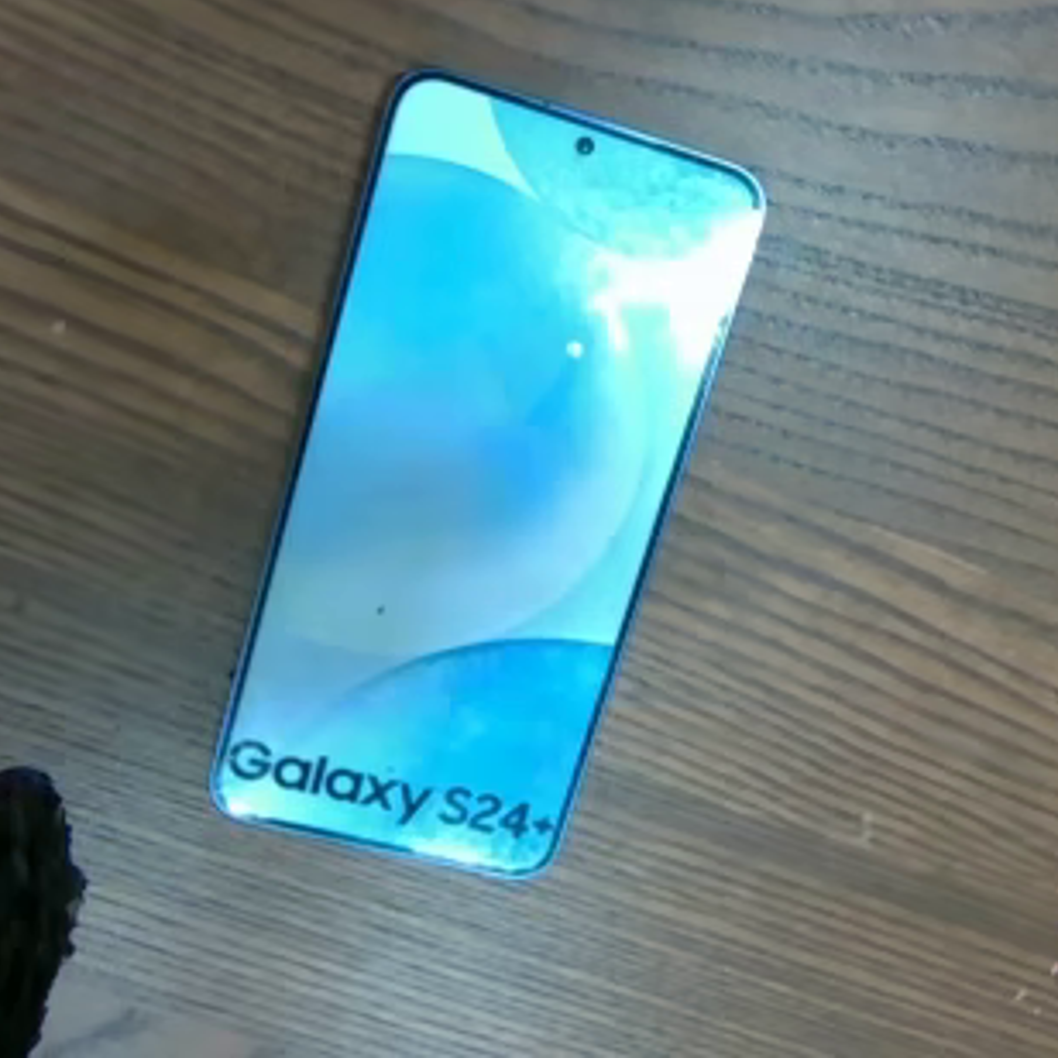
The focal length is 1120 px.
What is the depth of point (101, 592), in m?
0.230
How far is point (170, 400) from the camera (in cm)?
22.3
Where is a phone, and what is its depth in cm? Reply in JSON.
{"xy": [558, 235], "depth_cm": 21.6}
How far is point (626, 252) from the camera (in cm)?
21.8
